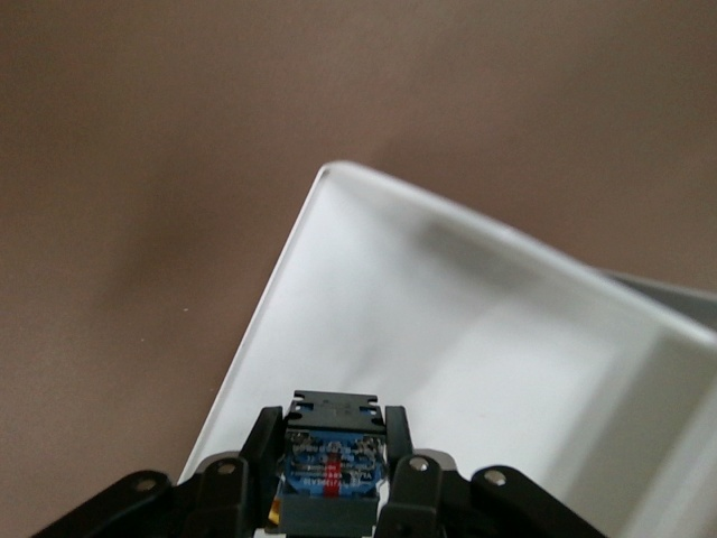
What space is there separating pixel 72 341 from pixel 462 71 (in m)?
0.305

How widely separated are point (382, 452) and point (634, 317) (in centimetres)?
22.6

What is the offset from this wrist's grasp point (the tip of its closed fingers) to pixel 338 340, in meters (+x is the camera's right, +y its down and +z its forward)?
(-0.004, -0.013, 0.129)

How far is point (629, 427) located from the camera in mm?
287

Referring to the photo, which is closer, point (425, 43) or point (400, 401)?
point (425, 43)

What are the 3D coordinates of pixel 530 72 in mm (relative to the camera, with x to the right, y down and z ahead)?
(111, -131, 283)

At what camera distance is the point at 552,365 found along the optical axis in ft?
0.942

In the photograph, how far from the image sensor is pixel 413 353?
296 millimetres

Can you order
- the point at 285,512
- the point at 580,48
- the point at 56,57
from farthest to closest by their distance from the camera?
the point at 580,48 → the point at 56,57 → the point at 285,512

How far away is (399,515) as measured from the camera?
8.9 cm

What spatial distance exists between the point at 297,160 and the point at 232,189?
4.5 cm

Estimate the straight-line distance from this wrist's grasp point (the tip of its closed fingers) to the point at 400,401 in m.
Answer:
0.141

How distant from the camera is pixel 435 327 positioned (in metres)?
0.294

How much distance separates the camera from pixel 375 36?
268mm

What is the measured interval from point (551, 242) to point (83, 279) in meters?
0.312

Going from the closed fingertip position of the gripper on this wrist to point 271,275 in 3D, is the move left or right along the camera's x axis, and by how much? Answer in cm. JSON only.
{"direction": "left", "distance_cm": 4.8}

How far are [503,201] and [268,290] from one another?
0.170 m

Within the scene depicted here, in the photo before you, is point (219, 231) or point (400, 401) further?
point (400, 401)

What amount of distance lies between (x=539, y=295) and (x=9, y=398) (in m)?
0.352

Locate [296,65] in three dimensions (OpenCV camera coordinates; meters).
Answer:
(-0.040, -0.126, 0.265)

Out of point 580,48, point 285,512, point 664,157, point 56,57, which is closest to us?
point 285,512

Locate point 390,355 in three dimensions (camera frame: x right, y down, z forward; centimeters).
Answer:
(2.0, 5.8, 29.6)

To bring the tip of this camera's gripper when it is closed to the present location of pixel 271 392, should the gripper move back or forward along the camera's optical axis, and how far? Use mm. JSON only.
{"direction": "forward", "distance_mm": 130}

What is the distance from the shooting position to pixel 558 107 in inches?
11.39

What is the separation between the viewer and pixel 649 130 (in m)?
0.300

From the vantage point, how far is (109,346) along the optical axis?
0.916 ft

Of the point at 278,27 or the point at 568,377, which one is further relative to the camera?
the point at 568,377
